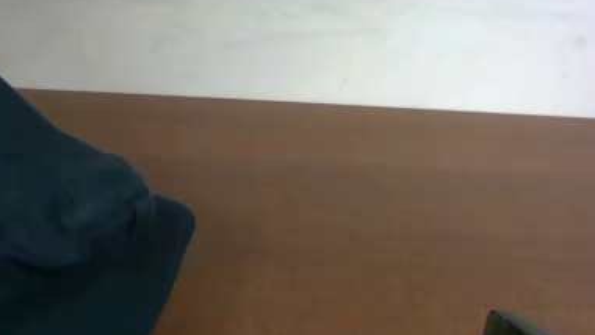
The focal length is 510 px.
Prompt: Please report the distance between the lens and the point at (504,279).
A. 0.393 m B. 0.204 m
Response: A

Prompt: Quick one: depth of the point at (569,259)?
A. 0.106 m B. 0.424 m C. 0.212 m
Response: B

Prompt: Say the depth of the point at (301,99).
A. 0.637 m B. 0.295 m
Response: A

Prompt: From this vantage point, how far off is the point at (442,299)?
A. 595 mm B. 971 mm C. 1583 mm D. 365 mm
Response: D

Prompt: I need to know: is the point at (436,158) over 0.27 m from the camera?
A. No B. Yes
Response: B

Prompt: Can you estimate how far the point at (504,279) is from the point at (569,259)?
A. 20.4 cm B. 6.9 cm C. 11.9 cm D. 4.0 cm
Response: B

